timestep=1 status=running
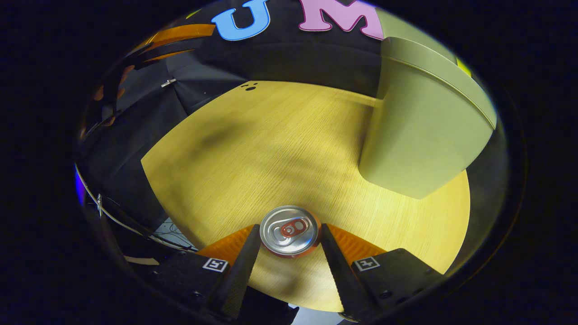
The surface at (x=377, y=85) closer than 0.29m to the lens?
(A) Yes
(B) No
B
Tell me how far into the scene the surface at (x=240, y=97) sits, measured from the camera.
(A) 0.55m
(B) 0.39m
A
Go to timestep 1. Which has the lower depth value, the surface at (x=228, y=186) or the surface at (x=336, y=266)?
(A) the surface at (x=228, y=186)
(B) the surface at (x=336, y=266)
B
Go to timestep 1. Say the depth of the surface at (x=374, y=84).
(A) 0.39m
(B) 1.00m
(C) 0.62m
A
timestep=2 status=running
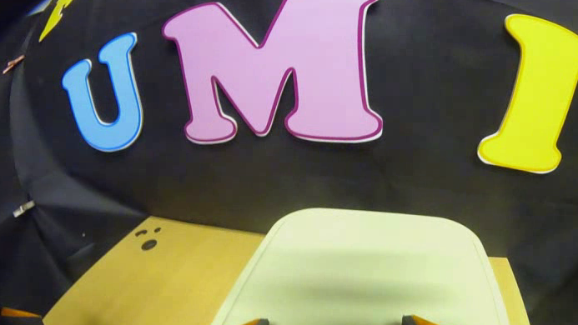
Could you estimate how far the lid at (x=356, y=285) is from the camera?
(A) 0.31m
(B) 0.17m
B
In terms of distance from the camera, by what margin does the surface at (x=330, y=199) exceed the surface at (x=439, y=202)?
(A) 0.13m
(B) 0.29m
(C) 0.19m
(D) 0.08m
D
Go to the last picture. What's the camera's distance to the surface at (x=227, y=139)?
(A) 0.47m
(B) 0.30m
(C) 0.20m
A
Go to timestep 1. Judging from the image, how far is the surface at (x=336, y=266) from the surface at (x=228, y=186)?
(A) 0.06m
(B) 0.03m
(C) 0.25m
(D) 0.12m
C
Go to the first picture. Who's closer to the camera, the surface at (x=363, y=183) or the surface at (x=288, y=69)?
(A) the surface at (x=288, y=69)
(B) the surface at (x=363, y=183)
B
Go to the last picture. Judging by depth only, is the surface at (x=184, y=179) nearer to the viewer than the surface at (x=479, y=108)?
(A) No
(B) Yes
A
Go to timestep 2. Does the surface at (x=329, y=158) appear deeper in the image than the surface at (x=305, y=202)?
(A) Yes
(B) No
B
